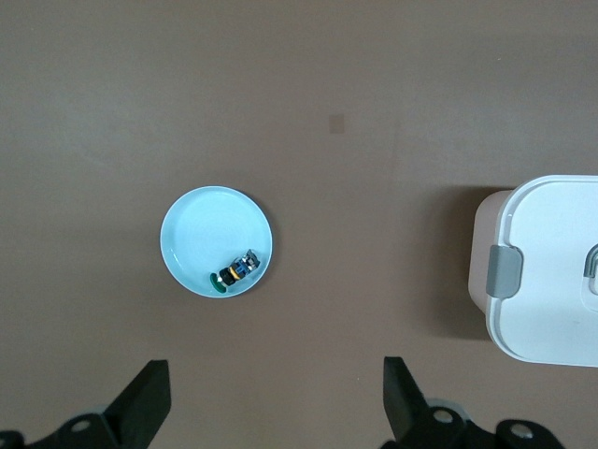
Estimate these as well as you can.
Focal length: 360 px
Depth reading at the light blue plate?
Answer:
61.2 cm
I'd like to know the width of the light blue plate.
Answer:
18.6 cm
